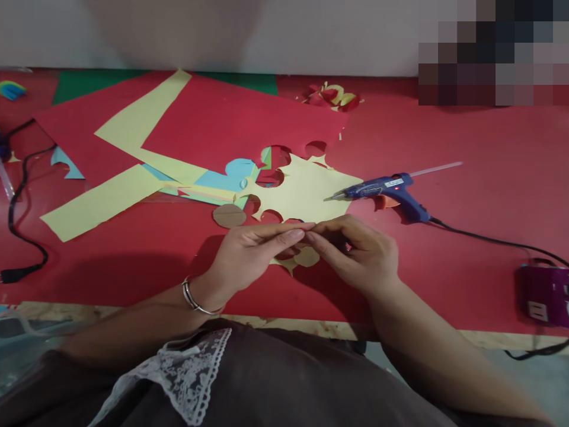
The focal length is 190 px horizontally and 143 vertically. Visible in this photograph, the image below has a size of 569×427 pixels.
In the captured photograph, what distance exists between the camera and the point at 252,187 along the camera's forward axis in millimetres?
290

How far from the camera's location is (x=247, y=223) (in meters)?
0.291

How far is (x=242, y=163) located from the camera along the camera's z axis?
302mm

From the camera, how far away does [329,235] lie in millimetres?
246

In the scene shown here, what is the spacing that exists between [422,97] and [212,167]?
42.7 centimetres

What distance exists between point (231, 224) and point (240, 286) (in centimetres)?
12.5

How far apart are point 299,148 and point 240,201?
15.4cm

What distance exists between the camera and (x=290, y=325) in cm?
27.3

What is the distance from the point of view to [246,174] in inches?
11.85

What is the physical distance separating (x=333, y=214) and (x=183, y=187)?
251 millimetres

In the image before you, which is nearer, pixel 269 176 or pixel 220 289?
pixel 220 289

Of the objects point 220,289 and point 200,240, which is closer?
point 220,289

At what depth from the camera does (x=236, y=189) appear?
29.5cm

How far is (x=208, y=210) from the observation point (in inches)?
11.20

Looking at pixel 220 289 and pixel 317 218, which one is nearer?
pixel 220 289

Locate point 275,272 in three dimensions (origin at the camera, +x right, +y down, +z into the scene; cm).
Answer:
(-1.5, 11.9, 28.2)

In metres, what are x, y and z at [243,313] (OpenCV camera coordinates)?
(-0.068, 0.215, 0.292)

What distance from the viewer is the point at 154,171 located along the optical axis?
277mm

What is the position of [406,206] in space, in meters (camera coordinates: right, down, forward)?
(0.183, -0.014, 0.324)

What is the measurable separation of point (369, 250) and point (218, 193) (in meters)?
0.227

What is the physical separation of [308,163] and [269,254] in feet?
0.716
